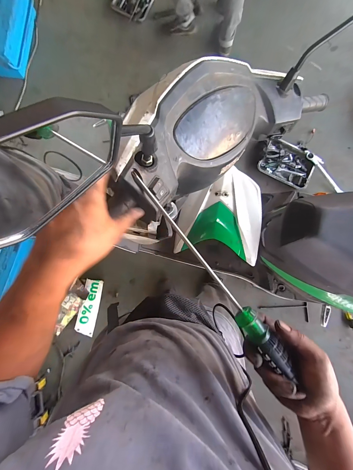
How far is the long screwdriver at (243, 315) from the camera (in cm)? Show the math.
Opposite edges: (133, 178), (291, 366)
True span across the line of sight ≈ 32.9 cm
Apparent span = sqrt((291 - 133)^2 + (366 - 178)^2) = 246 px
Focal length ≈ 220 px
Distance = focal length * true span / apparent span = 220 * 32.9 / 246 = 29.4 cm
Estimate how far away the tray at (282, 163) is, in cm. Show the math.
Opposite edges: (263, 149), (312, 173)
True span across the line of sight ≈ 37.1 cm
Apparent span = sqrt((312 - 263)^2 + (173 - 149)^2) = 55 px
Distance = focal length * true span / apparent span = 220 * 37.1 / 55 = 148.4 cm
